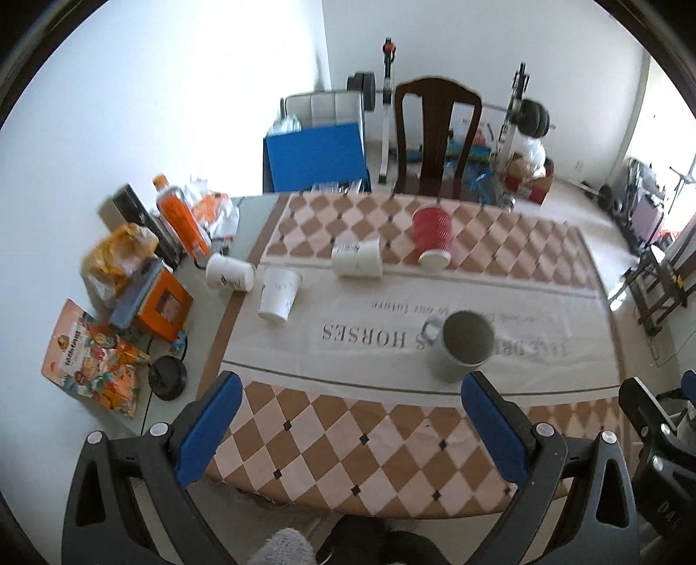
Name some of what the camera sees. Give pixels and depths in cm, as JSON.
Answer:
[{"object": "white paper cup", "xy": [357, 260], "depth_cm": 48.1}, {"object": "orange bottle", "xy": [182, 222], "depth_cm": 48.9}, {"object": "black lid", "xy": [168, 377], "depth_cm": 40.6}, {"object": "grey ribbed mug", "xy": [458, 346], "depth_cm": 38.8}, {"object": "orange box", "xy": [163, 306], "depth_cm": 43.3}, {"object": "red paper cup", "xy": [432, 242], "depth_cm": 48.4}]

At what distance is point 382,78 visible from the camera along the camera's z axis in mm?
1652

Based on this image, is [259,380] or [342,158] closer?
[259,380]

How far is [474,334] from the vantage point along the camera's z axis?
365 mm

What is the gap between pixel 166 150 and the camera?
19.90 inches

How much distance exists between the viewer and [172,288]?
0.455 m

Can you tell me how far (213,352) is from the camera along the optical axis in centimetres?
45.6

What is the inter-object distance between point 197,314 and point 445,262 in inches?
20.58

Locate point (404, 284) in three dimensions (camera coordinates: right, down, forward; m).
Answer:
(0.106, -0.022, 0.513)

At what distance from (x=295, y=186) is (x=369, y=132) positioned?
1462mm

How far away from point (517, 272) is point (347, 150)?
94.6 cm

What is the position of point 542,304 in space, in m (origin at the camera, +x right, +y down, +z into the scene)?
(0.411, 0.020, 0.463)

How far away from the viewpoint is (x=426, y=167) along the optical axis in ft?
3.982

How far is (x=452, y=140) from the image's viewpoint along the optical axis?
176.1 cm

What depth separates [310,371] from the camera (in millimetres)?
430

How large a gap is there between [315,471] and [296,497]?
0.056m

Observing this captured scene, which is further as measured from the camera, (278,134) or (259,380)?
(278,134)

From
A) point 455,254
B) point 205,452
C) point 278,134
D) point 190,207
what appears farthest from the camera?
point 278,134
